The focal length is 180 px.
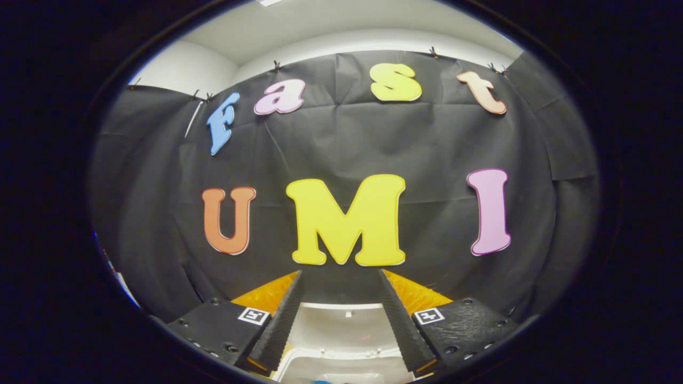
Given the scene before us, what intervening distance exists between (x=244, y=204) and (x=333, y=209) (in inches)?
13.03

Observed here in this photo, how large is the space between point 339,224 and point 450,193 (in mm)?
346

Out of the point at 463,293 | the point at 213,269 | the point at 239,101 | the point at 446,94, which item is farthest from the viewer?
the point at 239,101

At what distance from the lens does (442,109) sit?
1.446ft

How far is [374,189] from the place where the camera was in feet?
1.556

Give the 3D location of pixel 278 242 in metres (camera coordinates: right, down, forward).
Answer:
(-0.216, 0.166, 0.508)

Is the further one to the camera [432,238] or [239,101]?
[239,101]

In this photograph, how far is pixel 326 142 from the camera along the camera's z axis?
51.2 centimetres

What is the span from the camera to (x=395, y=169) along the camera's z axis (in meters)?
0.470

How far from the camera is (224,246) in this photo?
526 millimetres

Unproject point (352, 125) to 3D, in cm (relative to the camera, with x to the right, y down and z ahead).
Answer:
(2.8, -26.6, 50.4)

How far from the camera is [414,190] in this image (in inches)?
17.90

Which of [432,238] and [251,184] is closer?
[432,238]

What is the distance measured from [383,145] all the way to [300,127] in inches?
11.59

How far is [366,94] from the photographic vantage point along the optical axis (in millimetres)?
500

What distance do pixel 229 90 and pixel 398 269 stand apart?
4.213ft

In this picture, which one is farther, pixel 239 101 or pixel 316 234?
pixel 239 101

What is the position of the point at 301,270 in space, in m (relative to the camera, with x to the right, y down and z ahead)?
(-0.138, 0.266, 0.492)

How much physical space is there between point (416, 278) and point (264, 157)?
2.229 ft

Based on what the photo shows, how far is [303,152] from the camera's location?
0.519m

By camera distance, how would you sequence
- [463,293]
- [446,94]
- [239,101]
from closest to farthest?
1. [463,293]
2. [446,94]
3. [239,101]

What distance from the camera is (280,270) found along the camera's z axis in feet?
1.632

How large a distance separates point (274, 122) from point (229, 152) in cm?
24.4
